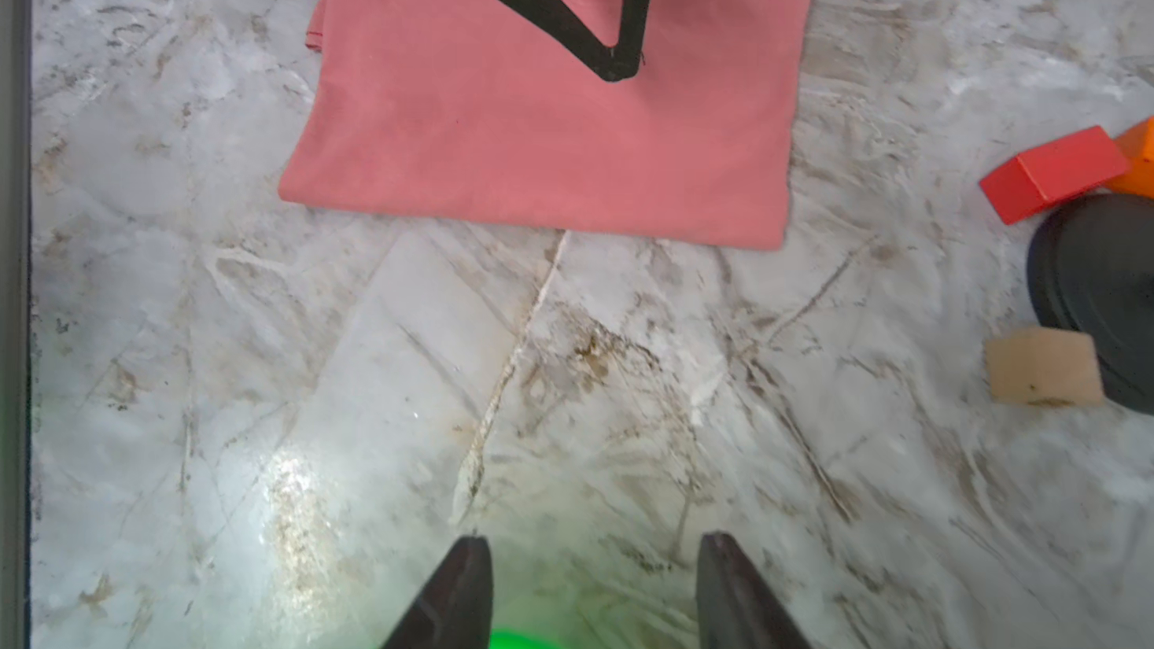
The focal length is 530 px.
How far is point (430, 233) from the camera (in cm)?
27.7
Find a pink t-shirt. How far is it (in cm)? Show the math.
Location: (463, 120)
Opposite edges: (311, 19), (798, 76)
Size in pixels = √((798 − 311)² + (76 − 19)²) = 490 px
Physical size ≈ 28.7 cm
Distance = focal length × physical size ÷ size in pixels = 530 × 28.7 ÷ 490 = 31.0 cm
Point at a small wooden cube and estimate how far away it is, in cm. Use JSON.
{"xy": [1041, 363], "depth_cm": 24.0}
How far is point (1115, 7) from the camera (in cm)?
35.9
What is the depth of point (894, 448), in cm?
25.1
